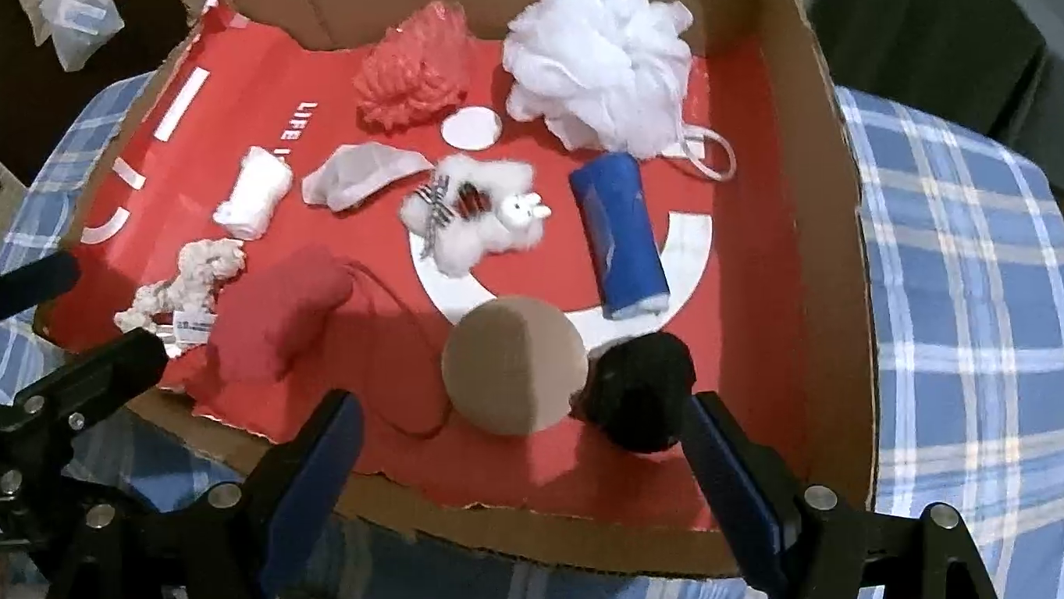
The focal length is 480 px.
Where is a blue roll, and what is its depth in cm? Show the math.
Location: (607, 187)
Endpoints: (589, 243), (651, 228)
Size in the image = √((651 - 589)² + (243 - 228)²) = 64 px
Real size ≈ 2.6 cm
Distance = focal length · real size / size in the image = 480 · 2.6 / 64 = 19.5 cm
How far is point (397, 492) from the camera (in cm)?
15.3
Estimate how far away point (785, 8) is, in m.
0.173
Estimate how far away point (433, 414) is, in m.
0.178
